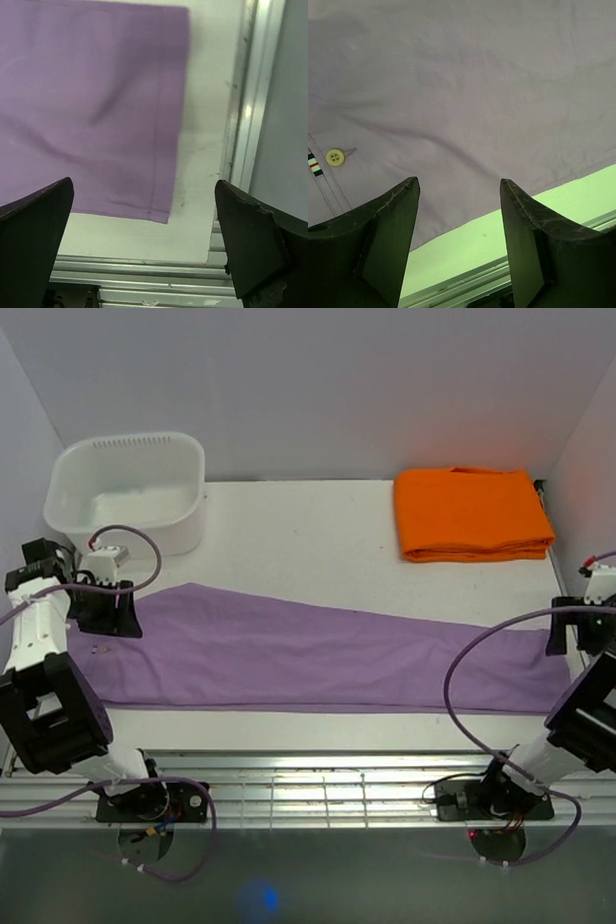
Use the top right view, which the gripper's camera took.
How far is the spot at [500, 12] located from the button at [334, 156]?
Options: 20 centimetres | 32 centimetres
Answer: 20 centimetres
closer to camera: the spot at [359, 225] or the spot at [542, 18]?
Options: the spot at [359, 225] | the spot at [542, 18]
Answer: the spot at [359, 225]
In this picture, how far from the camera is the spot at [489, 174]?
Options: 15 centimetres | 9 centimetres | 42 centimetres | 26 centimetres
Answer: 26 centimetres
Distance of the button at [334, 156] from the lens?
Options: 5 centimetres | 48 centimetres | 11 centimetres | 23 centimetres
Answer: 23 centimetres
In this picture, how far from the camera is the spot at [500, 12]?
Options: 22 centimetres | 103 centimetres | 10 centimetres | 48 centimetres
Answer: 22 centimetres
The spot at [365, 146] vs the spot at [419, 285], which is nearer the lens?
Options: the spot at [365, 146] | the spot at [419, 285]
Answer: the spot at [365, 146]
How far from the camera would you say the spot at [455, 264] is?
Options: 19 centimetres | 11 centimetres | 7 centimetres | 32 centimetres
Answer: 32 centimetres
